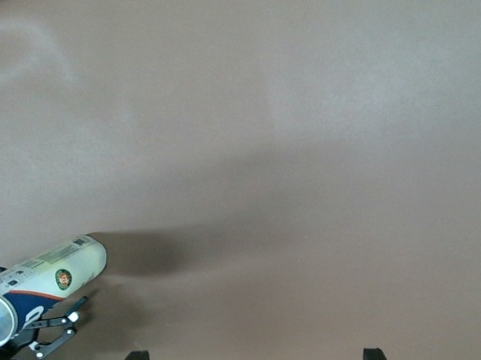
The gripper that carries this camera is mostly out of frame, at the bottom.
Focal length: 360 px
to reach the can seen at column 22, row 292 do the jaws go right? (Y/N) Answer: N
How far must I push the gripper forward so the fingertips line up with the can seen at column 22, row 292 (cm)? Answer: 24.9 centimeters
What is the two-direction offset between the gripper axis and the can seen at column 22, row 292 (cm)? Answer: left by 28.6 centimeters, down by 4.8 centimeters
